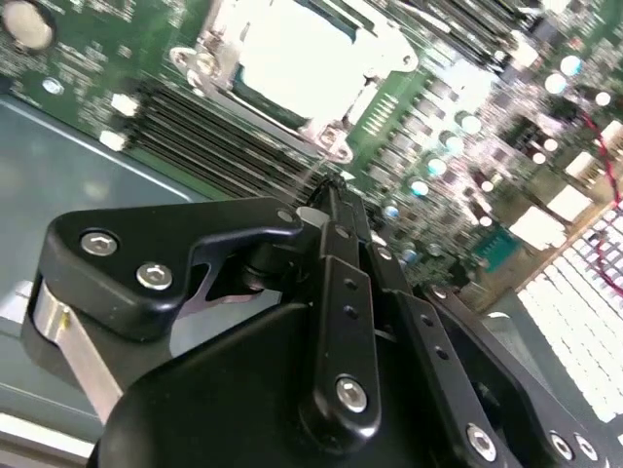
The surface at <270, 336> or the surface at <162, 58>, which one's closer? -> surface at <270, 336>
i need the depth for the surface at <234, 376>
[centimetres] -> 6.6
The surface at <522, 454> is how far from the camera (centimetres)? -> 8.1
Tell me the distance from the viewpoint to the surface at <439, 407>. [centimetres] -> 7.1
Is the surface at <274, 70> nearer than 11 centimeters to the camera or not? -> Nope.
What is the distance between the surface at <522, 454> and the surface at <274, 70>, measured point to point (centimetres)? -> 17.2
